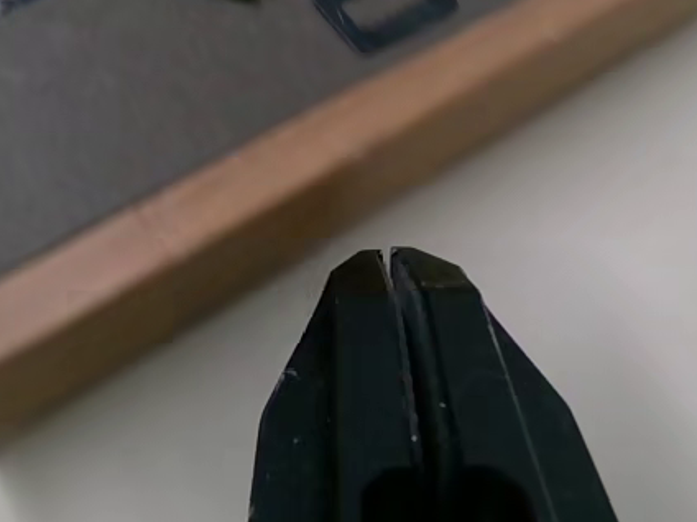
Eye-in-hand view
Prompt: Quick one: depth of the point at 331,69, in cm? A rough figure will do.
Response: Close to 10 cm.

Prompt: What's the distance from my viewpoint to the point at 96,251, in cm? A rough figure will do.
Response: About 8 cm.

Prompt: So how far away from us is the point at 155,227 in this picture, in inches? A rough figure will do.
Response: Close to 3 in.

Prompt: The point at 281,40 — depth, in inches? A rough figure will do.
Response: Estimated at 4 in.

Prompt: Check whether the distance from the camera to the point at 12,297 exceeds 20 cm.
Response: No.

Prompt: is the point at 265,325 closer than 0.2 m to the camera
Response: Yes.

